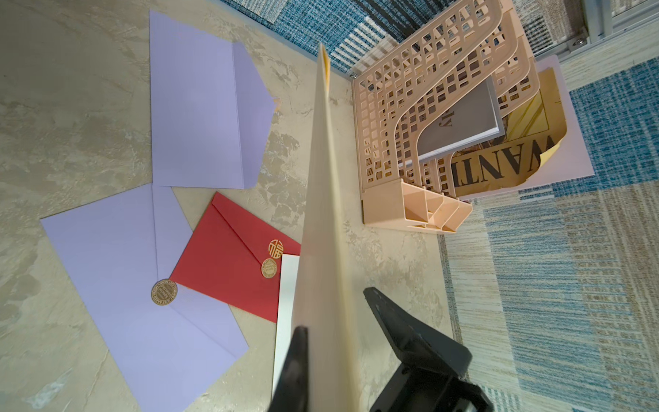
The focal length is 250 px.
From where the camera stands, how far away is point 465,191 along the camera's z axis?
1.991ft

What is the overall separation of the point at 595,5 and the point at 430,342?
0.630 m

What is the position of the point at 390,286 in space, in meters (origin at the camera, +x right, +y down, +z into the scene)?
(0.123, 0.155, 0.520)

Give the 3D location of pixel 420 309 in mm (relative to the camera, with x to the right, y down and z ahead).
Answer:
(201, 217, 577)

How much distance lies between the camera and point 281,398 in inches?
2.51

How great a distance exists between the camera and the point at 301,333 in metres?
0.088

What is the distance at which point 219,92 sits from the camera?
0.332 metres

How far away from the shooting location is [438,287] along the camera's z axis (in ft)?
2.145

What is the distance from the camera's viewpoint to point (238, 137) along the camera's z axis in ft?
1.115

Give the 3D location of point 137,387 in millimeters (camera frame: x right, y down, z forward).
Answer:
(-184, 162, 224)

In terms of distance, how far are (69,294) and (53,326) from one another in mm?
25

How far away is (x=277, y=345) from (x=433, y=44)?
0.523m

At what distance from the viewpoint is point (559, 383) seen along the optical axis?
1.888 feet

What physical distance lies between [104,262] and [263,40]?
381mm

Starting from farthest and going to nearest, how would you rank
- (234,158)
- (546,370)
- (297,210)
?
(546,370) > (297,210) > (234,158)

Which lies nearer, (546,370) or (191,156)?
(191,156)

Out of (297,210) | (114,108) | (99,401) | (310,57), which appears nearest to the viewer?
(99,401)

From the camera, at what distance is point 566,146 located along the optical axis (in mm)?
478

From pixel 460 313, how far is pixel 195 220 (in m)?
0.728

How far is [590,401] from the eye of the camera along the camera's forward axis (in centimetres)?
54.2

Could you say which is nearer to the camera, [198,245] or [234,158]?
[198,245]

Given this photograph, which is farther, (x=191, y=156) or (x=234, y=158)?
(x=234, y=158)

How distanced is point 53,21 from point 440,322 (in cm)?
81.3
